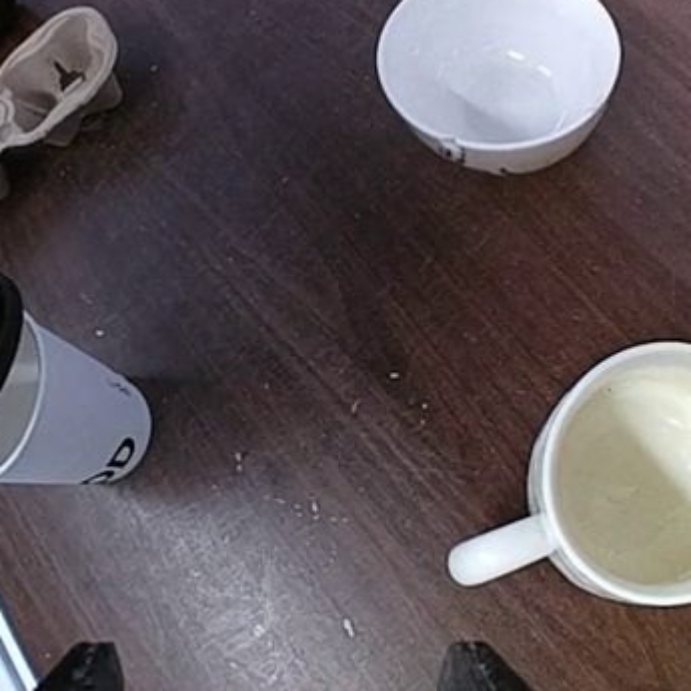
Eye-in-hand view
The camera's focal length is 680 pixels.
Q1. How should I move — left/right, up/down — so the gripper aims at the white bowl at (501, 49)?
A: left 12cm / down 9cm
B: left 12cm / up 9cm
C: right 12cm / down 9cm
D: right 12cm / up 9cm
A1. D: right 12cm / up 9cm

Q2. From the tips of the fingers, how far forward along the approach axis is the white mug at (661, 463)?
A: 6cm
B: 15cm
C: 23cm
D: 9cm
A2. B: 15cm

Q3. How much does the wrist need to advance for the fingertips to be even with the white bowl at (501, 49)?
A: 57cm
B: 30cm
A3. B: 30cm

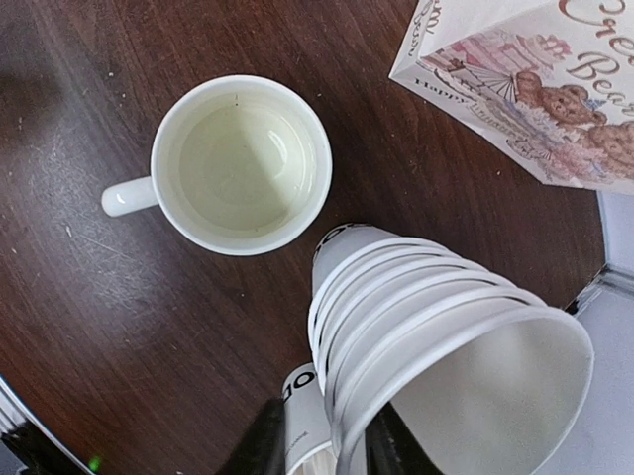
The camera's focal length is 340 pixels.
Q4. How should I move — left/right, up/down — so the gripper aims at the white mug at (241, 163)?
A: right 6cm / down 4cm
B: right 6cm / up 4cm
C: left 6cm / down 4cm
D: left 6cm / up 4cm
A4. D: left 6cm / up 4cm

Q5. From the tips of the fingers, how far forward along the approach axis is the white mug at (241, 163)?
A: 17cm
B: 29cm
A5. A: 17cm

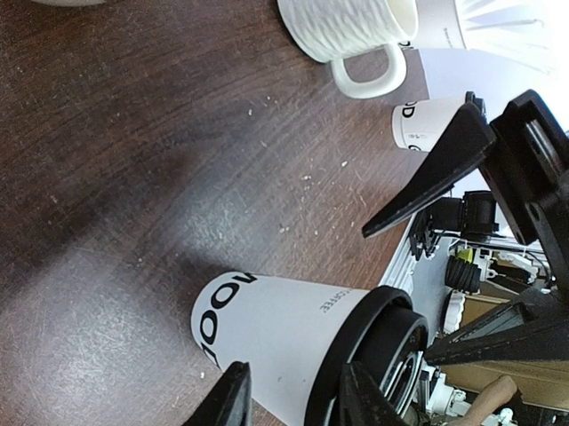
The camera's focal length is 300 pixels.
Q6. How should I move — left/right, up/down — so the gripper aims at the white mug at (334, 31)?
A: right 3cm / up 14cm
B: right 3cm / down 14cm
C: left 3cm / down 14cm
D: left 3cm / up 14cm
A6. A: right 3cm / up 14cm

Q7. From the tips of the fingers, how far forward along the approach axis is the white mug at (334, 31)?
A: 8cm
B: 37cm
C: 81cm
D: 17cm
A7. D: 17cm

